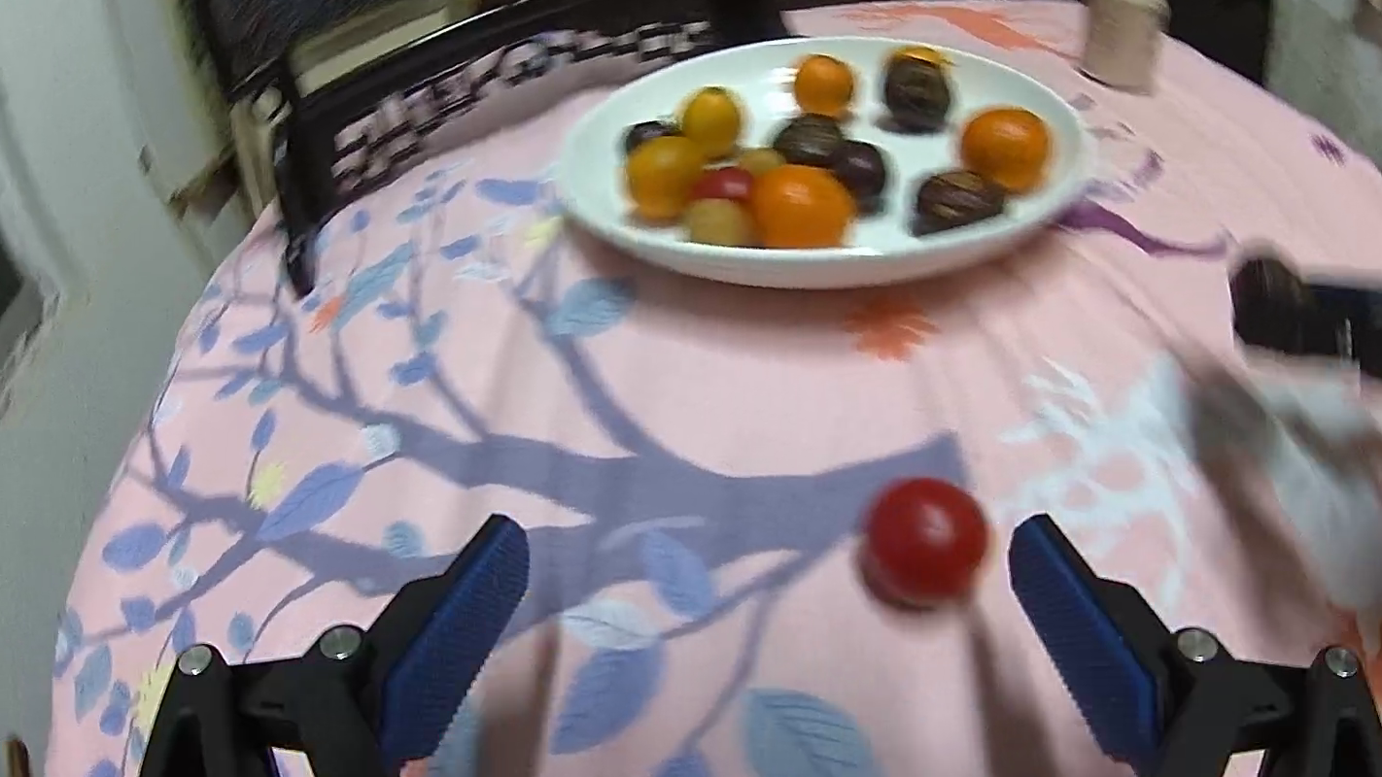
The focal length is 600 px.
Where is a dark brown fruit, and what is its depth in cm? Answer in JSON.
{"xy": [951, 198], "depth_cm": 21.1}
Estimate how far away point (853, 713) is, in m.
0.118
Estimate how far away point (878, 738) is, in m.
0.113
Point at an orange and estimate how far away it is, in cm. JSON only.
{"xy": [801, 207], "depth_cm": 20.2}
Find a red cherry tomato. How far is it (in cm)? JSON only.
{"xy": [924, 531], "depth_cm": 12.7}
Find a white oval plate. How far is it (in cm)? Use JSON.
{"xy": [881, 251], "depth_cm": 17.7}
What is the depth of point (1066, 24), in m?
0.485
